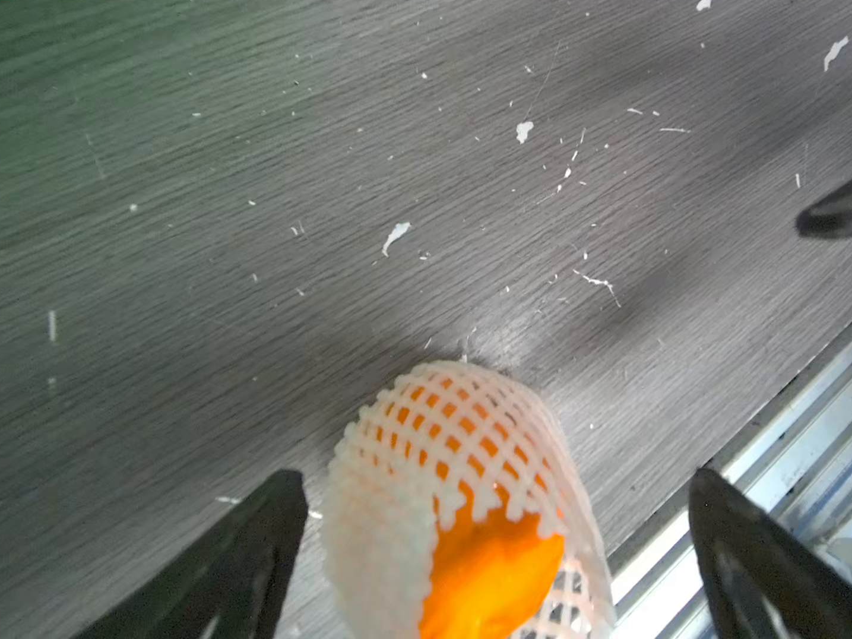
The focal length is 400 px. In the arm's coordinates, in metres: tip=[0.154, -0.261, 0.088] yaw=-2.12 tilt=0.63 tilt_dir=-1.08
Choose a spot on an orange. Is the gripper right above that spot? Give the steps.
Orange: pixel (492, 579)
Where the gripper would land: (466, 468)
Gap right in the picture ≈ 0.003 m
Gap up in the picture ≈ -0.023 m
Picture right, in the arm's axes = (cos(yaw), sin(yaw)) = (cos(-2.12), sin(-2.12)) = (-0.522, -0.853)
Picture up, in the arm's axes = (-sin(yaw), cos(yaw)) = (0.853, -0.522)
Move = gap right × picture right + gap up × picture up = 0.003 × (-0.522, -0.853) + (-0.023) × (0.853, -0.522) = (-0.021, 0.009) m
Target = tip + move = (0.154, -0.261) + (-0.021, 0.009) = (0.133, -0.252) m
Length of the move = √((-0.021)² + 0.009²) = 0.023 m
Lined up (within 0.02 m)? 0.023 ≥ 0.02, so no
